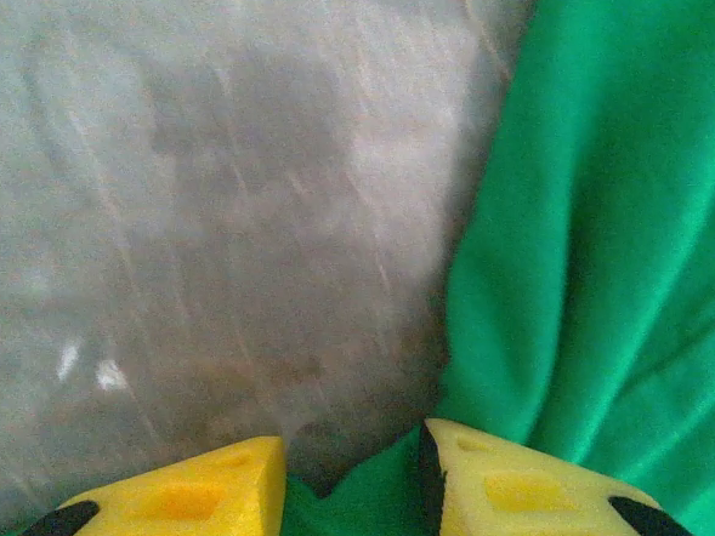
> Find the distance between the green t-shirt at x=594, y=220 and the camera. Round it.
0.09 m
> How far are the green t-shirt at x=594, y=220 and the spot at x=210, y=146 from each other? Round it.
0.07 m
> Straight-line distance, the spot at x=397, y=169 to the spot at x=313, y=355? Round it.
0.04 m
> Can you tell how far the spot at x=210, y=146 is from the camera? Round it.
0.08 m
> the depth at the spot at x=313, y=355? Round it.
0.09 m
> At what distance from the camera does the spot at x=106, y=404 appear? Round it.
0.09 m
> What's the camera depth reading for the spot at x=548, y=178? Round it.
0.09 m
